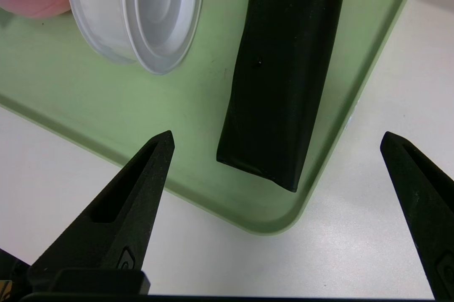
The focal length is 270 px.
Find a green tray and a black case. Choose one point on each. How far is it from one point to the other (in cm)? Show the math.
Green tray: pixel (105, 104), depth ≈ 25.1 cm
Black case: pixel (290, 25), depth ≈ 18.7 cm
Gap across the image ≈ 16.7 cm
Depth gap = 25.1 - 18.7 = 6.4 cm
Straight-line distance = √(gap across the image² + depth gap²) = √(16.7² + 6.4²) = 17.9 cm
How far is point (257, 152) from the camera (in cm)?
20.0
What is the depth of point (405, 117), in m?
0.218
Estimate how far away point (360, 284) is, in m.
0.230
